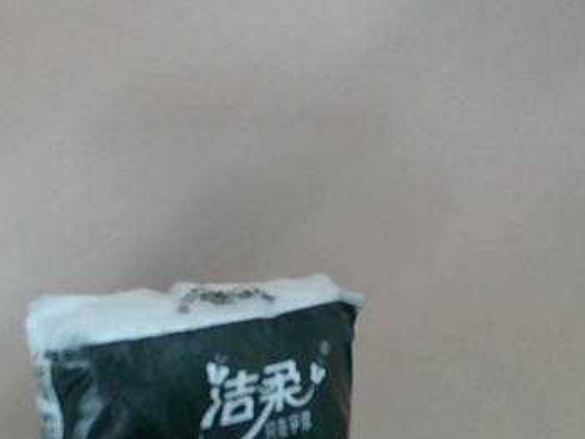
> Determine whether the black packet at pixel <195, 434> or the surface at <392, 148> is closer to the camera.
the black packet at pixel <195, 434>
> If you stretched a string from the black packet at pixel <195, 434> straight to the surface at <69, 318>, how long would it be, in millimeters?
26 mm
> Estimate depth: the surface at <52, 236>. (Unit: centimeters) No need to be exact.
33 cm
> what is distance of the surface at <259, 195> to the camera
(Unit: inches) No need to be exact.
13 in
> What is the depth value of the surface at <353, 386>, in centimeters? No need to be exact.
36 cm
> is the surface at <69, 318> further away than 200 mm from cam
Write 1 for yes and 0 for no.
0
